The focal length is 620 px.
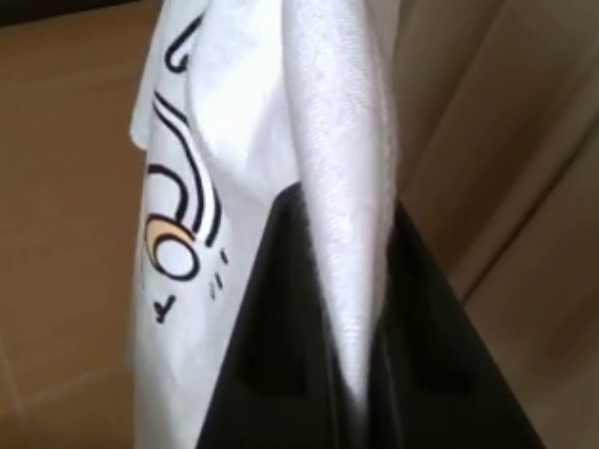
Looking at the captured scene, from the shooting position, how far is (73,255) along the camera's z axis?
131.1 cm

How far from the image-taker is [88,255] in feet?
4.32

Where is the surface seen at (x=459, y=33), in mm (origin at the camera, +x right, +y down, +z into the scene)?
(230, -276, 890)

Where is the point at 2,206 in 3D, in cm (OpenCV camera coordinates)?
(-65.9, -4.0, 135.2)

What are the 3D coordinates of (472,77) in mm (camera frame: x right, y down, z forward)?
(251, -214, 896)

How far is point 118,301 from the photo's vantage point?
126.5 centimetres

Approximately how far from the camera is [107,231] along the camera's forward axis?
53.49 inches

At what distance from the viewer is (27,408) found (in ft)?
3.67

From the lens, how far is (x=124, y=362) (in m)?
1.20

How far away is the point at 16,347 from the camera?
3.865ft

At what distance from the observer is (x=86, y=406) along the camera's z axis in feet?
3.74

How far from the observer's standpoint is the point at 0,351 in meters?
1.17

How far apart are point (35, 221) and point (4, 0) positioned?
0.71 m
